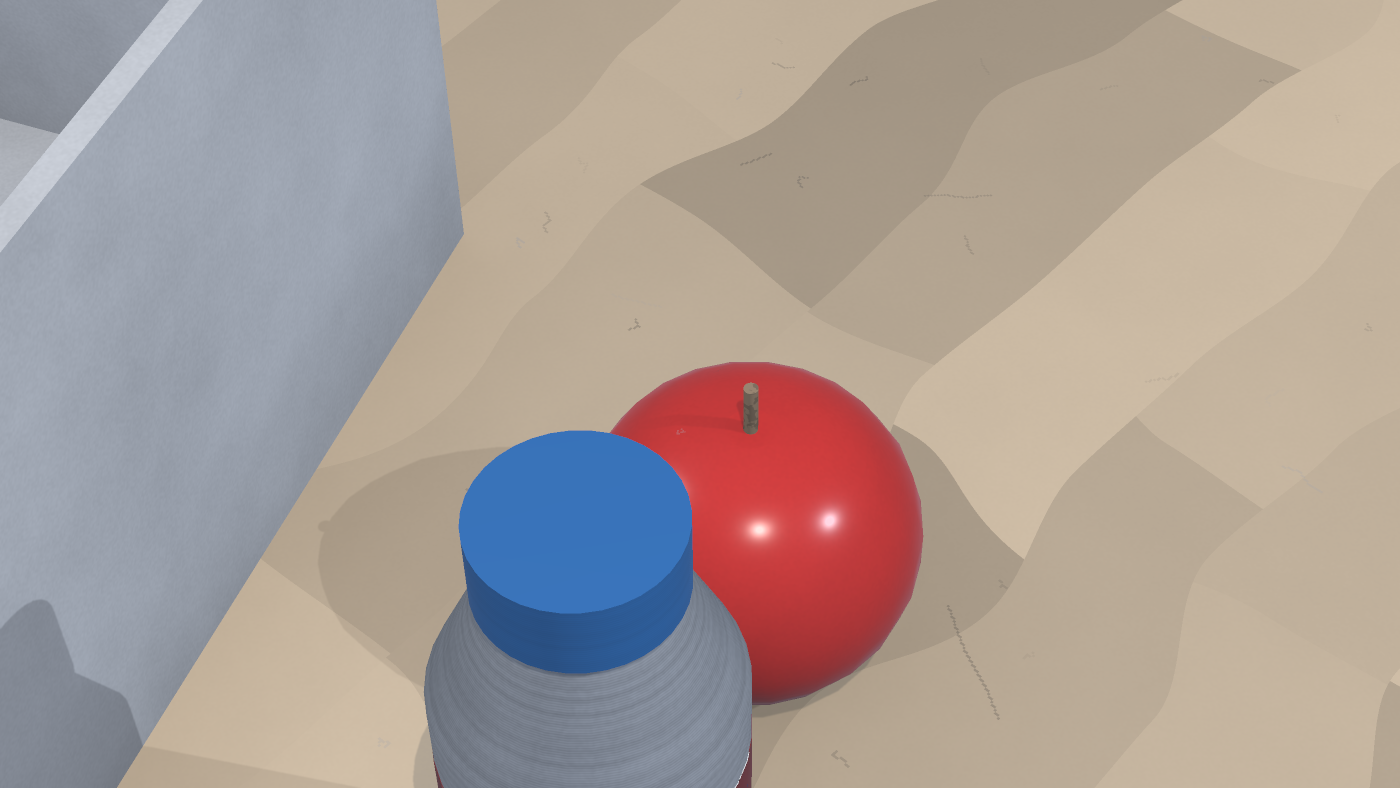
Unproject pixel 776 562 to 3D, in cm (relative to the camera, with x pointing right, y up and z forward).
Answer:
(1.2, -2.7, 38.8)

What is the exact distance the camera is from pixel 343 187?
0.441 meters

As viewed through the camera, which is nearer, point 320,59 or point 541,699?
point 541,699

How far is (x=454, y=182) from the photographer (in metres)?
0.494

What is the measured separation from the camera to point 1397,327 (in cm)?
48.6

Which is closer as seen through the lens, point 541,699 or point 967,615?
point 541,699

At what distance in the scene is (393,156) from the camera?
1.509ft

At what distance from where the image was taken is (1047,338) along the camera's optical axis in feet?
1.592

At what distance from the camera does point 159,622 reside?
0.416 m

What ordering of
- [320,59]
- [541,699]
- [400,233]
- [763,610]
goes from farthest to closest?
[400,233] → [320,59] → [763,610] → [541,699]

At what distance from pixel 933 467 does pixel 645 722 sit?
0.531ft

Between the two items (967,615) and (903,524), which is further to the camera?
(967,615)

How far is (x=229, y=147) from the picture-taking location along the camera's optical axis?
39.3 centimetres

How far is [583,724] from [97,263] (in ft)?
0.366

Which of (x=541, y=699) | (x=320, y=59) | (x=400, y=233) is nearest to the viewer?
(x=541, y=699)

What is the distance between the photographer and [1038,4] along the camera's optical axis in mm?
556

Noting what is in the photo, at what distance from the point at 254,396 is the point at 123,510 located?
44mm

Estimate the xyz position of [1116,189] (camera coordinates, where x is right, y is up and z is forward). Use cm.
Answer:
(9.0, 4.4, 51.4)

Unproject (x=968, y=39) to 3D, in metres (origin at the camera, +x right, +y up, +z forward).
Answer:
(0.062, 0.082, 0.547)

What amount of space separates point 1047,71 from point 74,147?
258mm

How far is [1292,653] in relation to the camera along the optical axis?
43.3 cm
